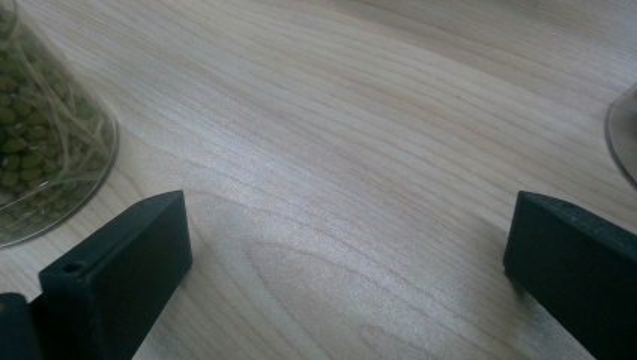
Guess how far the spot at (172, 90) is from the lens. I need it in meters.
That's 0.141 meters.
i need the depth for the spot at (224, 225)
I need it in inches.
About 4.4 inches.
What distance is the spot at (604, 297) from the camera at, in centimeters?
It's about 6.1 centimeters away.
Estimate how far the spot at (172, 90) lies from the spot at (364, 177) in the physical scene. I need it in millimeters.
It comes to 92 millimeters.
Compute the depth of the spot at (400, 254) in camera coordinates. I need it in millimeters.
About 106 millimeters.
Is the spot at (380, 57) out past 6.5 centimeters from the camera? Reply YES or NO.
YES
